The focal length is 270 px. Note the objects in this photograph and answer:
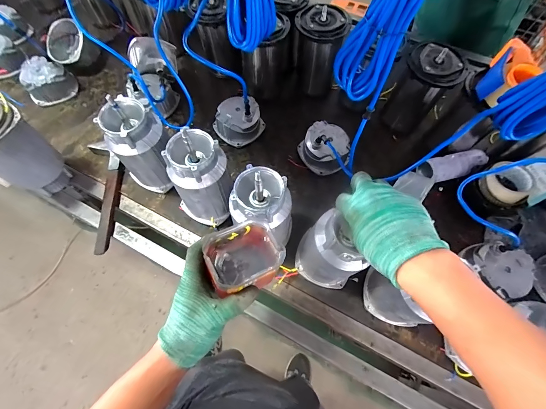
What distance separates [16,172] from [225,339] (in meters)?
1.042

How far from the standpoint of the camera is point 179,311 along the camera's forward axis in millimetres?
325

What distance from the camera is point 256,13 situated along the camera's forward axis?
437 mm

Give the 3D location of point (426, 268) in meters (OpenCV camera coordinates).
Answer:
(0.155, 0.065, 0.272)

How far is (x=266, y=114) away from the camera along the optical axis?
830 millimetres

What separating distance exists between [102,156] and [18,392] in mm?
1317

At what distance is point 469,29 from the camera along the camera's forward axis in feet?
3.230

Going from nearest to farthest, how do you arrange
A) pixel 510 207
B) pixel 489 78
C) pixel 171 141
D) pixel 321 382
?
1. pixel 171 141
2. pixel 489 78
3. pixel 510 207
4. pixel 321 382

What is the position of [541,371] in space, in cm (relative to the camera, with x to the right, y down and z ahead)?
(21.2, 13.2, 21.3)

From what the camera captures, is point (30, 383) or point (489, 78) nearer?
point (489, 78)

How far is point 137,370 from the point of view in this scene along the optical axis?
30.7 centimetres

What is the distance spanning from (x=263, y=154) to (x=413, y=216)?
50.9 centimetres

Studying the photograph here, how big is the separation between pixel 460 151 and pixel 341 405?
3.777 ft

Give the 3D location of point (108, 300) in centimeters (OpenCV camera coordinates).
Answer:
(-84.2, 49.4, 138.2)

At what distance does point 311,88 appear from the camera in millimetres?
879

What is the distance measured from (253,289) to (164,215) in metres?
0.439

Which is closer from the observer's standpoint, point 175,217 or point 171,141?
point 171,141

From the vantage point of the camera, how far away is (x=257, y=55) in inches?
29.33

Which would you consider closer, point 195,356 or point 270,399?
point 195,356

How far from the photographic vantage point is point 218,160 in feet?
1.767

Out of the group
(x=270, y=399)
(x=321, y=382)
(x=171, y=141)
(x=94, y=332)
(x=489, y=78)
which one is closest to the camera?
(x=270, y=399)

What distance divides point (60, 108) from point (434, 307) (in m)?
1.054

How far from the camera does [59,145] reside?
2.530 feet
